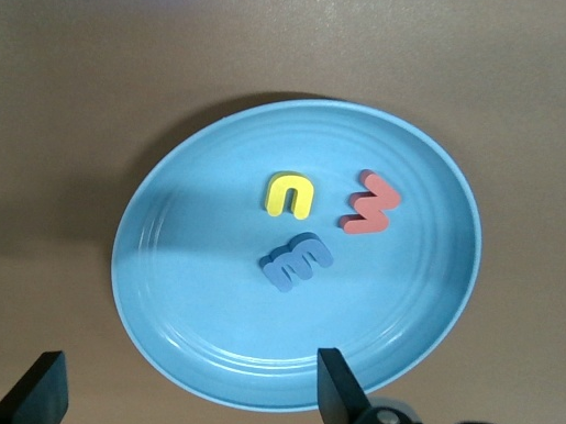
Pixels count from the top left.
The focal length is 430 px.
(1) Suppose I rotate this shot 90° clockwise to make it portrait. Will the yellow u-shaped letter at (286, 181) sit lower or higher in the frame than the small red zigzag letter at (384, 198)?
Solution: Higher
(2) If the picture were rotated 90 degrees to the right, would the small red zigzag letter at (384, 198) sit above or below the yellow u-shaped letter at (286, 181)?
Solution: Below
